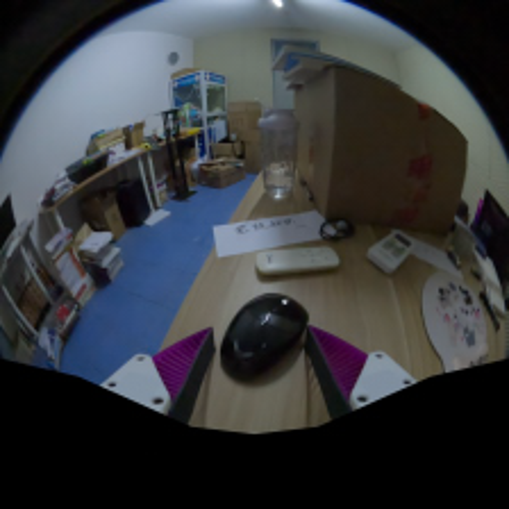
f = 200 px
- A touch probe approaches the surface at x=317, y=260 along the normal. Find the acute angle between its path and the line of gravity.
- approximately 2 degrees
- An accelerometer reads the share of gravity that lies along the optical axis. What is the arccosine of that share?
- approximately 50 degrees
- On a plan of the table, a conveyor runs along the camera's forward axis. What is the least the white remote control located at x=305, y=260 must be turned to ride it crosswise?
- approximately 3 degrees
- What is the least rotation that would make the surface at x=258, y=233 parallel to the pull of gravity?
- approximately 89 degrees
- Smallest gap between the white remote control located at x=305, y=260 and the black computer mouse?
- approximately 6.7 cm
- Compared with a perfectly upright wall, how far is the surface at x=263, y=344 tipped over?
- approximately 61 degrees
